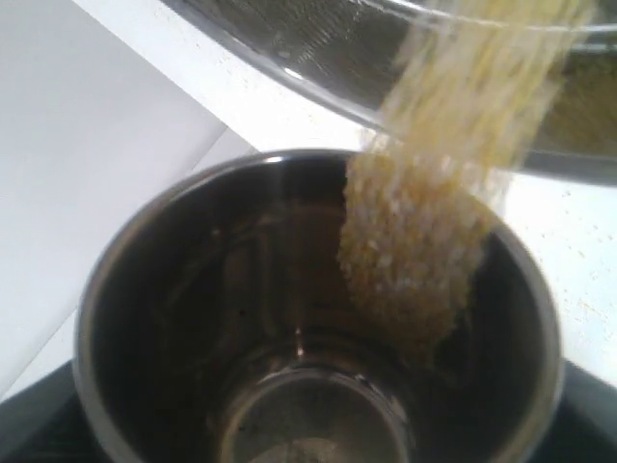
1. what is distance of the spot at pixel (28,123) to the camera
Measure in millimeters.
775
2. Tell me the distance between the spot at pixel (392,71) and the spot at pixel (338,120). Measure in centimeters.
14.9
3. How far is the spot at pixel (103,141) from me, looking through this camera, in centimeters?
81.8
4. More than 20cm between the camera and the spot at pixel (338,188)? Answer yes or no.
no
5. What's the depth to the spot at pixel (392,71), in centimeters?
13.5
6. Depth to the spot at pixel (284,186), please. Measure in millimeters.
107
